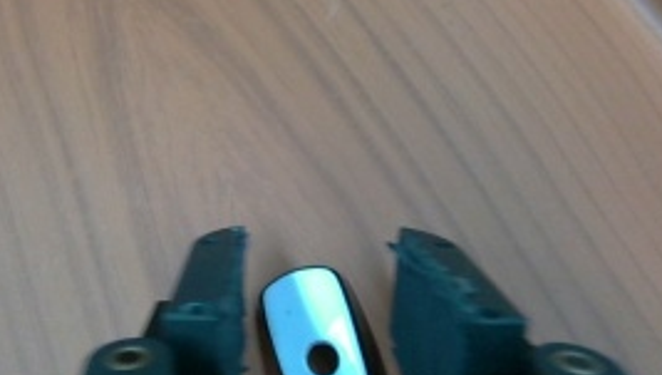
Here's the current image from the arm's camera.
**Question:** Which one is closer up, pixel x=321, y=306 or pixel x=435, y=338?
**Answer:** Pixel x=435, y=338

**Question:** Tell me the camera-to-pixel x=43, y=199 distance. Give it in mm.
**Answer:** About 117 mm

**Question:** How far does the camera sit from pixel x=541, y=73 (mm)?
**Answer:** About 136 mm

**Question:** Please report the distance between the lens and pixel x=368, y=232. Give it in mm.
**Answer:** About 119 mm

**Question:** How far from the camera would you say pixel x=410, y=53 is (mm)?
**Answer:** About 137 mm

